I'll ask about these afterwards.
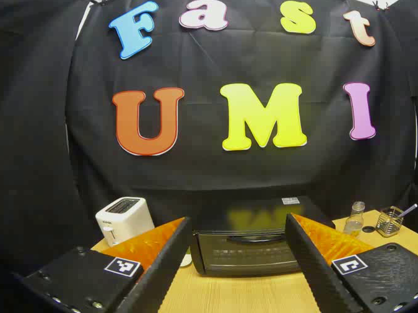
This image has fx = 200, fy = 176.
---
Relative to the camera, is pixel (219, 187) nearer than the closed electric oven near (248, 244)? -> No
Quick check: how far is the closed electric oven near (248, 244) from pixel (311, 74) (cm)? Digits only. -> 74.5
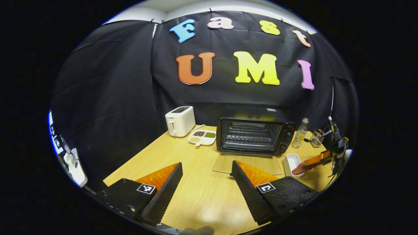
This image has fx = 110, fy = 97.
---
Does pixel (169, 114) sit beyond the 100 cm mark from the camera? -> No
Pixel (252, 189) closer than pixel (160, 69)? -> Yes
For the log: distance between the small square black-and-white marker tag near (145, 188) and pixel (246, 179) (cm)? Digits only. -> 10.0
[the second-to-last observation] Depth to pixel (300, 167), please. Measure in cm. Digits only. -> 70.2
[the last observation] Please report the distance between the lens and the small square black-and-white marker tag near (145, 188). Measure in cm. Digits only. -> 5.9
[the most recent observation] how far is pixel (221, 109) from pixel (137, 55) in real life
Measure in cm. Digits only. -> 82.4
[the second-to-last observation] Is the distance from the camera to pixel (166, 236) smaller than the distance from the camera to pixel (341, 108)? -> Yes
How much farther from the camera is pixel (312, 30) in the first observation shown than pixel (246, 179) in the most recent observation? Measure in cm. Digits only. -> 54.4
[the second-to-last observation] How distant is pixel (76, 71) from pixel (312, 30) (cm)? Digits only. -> 108.7
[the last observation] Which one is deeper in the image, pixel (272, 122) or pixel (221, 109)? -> pixel (221, 109)
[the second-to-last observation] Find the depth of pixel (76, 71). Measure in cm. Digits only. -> 64.4
